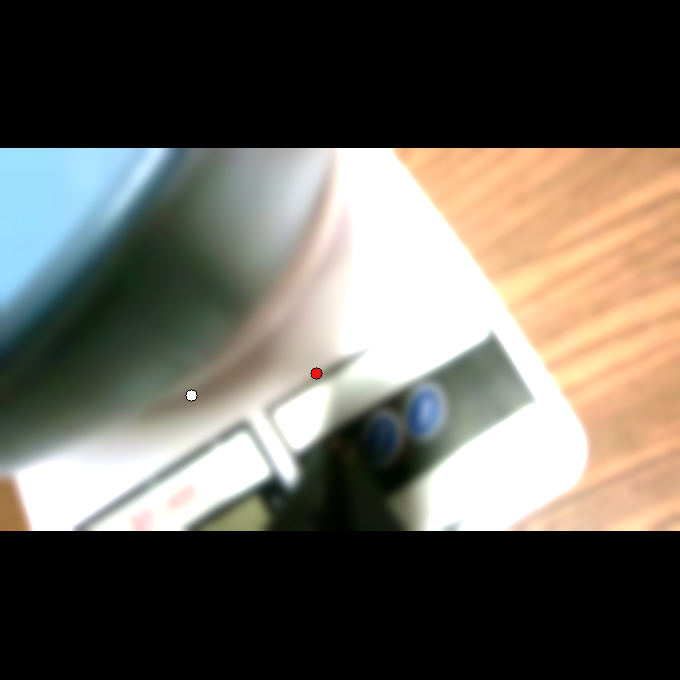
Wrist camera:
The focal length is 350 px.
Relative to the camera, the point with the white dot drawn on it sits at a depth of ten centimetres.
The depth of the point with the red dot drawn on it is ten centimetres.
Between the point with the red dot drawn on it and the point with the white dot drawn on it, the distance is four centimetres.
